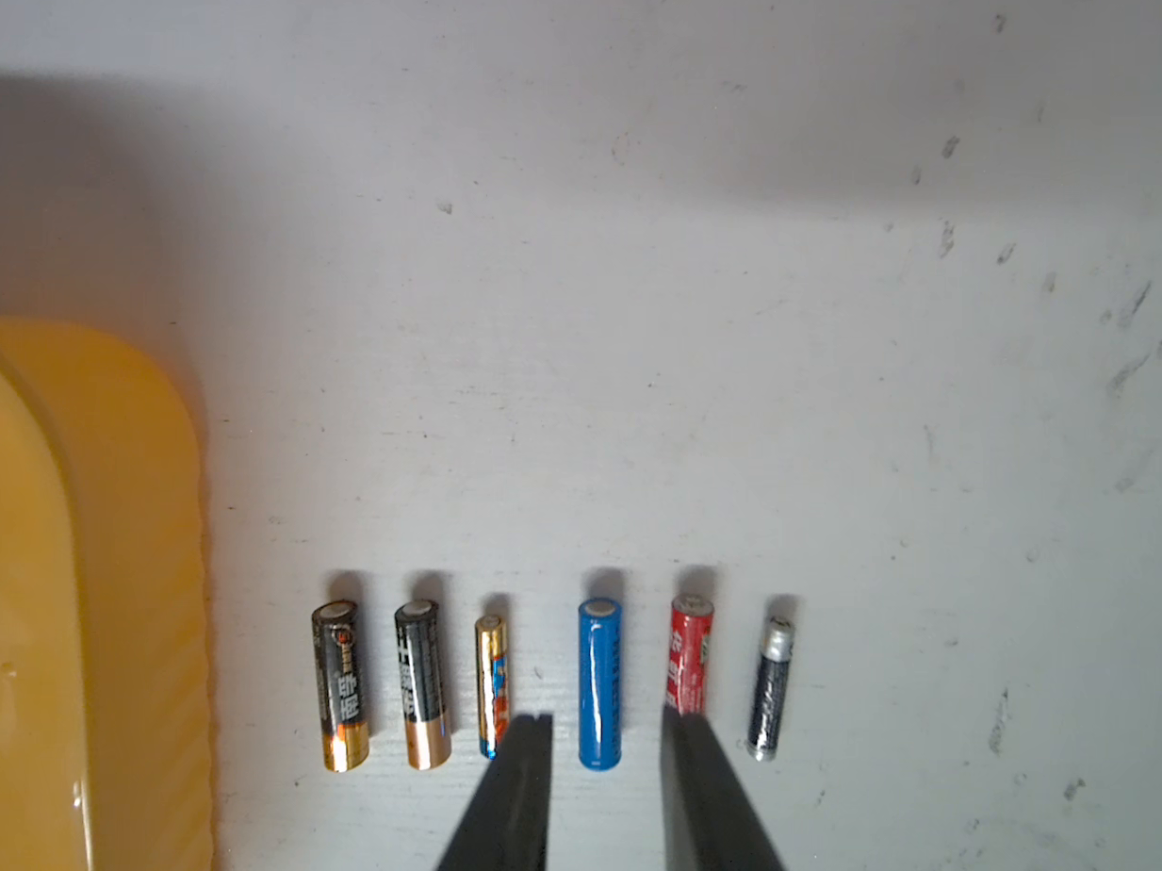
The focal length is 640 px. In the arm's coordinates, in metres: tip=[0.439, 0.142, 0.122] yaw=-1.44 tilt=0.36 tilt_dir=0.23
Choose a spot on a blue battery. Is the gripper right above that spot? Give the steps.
Blue battery: at (600, 615)
Spot straight below the gripper: (609, 520)
Gap right in the image ≈ -0.002 m
Gap up in the image ≈ -0.026 m
Image right, in the arm's axes = (cos(yaw), sin(yaw)) = (cos(-1.44), sin(-1.44)) = (0.130, -0.991)
Image up, in the arm's axes = (-sin(yaw), cos(yaw)) = (0.991, 0.130)
Move = gap right * image right + gap up * image up = -0.002 * (0.130, -0.991) + (-0.026) * (0.991, 0.130) = (-0.026, -0.001) m
Goal = tip + move = (0.439, 0.142) + (-0.026, -0.001) = (0.413, 0.141) m
Length of the move = sqrt((-0.026)^2 + (-0.001)^2) = 0.026 m
Lined up (within 0.02 m)? 0.026 >= 0.02, so no
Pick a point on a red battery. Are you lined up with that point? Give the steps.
Red battery: at (688, 650)
Spot straight below the gripper: (609, 520)
Gap right in the image ≈ 0.025 m
Gap up in the image ≈ -0.035 m
Image right, in the arm's axes = (cos(yaw), sin(yaw)) = (cos(-1.44), sin(-1.44)) = (0.130, -0.991)
Image up, in the arm's axes = (-sin(yaw), cos(yaw)) = (0.991, 0.130)
Move = gap right * image right + gap up * image up = 0.025 * (0.130, -0.991) + (-0.035) * (0.991, 0.130) = (-0.031, -0.029) m
Goal = tip + move = (0.439, 0.142) + (-0.031, -0.029) = (0.408, 0.113) m
Length of the move = sqrt((-0.031)^2 + (-0.029)^2) = 0.042 m
Lined up (within 0.02 m)? 0.042 >= 0.02, so no
